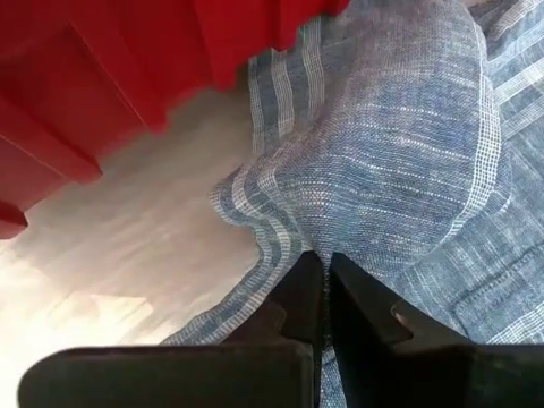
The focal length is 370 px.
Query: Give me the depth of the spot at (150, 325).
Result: 160 mm or so.
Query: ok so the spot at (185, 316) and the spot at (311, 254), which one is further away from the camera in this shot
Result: The spot at (185, 316) is the farther one.
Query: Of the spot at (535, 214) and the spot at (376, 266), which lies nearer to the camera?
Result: The spot at (376, 266) is closer to the camera.
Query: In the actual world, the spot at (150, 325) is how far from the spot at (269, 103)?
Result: roughly 110 mm
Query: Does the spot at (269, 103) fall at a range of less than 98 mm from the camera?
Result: no
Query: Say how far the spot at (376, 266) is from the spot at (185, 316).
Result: Approximately 87 mm.
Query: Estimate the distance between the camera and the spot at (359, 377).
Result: The camera is 71 mm from the spot at (359, 377).
